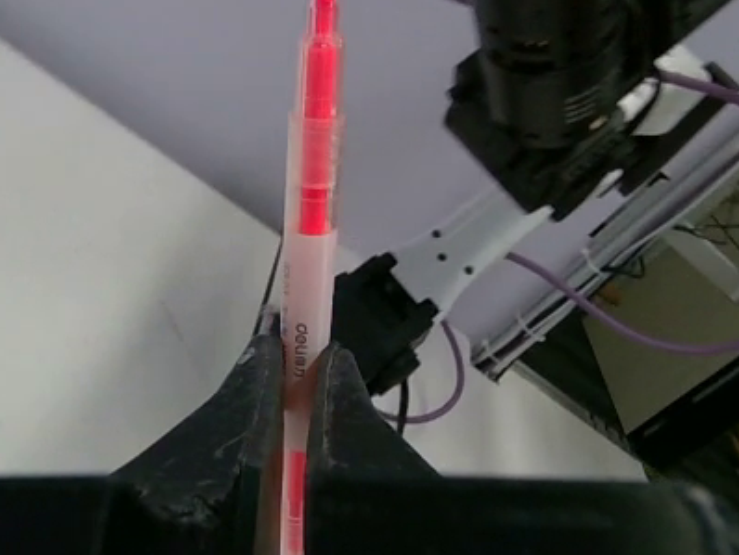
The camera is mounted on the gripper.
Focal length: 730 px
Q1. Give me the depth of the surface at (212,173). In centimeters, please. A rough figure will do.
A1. 81 centimeters from the camera.

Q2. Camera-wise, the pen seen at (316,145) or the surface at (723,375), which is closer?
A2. The pen seen at (316,145) is nearer the lens.

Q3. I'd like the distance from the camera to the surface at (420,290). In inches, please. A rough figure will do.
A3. Depth: 21 inches.

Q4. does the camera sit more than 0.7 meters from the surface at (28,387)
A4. no

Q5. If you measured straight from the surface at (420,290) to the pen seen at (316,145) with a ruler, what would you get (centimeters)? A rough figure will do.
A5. It's about 40 centimeters.

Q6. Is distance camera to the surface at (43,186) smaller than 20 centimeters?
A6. no

